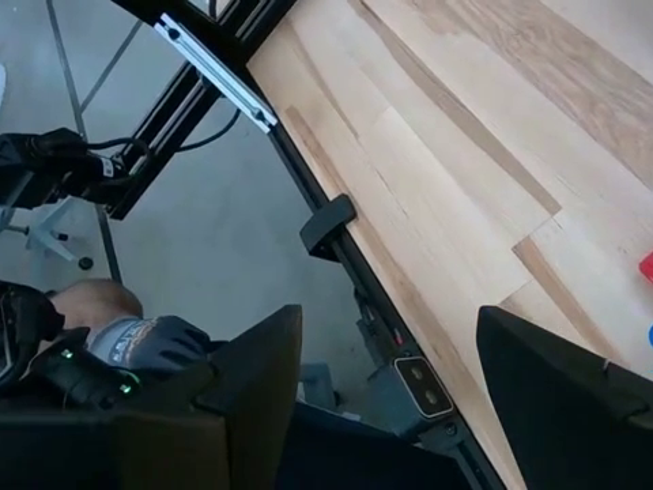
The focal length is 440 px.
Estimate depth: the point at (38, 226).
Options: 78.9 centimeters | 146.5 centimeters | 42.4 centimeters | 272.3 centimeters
272.3 centimeters
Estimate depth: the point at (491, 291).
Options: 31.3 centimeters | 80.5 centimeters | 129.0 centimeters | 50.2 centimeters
31.3 centimeters
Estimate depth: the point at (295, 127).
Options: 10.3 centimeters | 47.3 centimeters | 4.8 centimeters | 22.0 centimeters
47.3 centimeters
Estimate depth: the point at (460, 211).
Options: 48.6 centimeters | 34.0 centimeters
34.0 centimeters
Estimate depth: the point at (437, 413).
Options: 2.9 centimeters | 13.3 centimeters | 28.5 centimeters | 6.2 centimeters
28.5 centimeters
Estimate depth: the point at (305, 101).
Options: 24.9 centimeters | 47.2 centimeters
47.2 centimeters
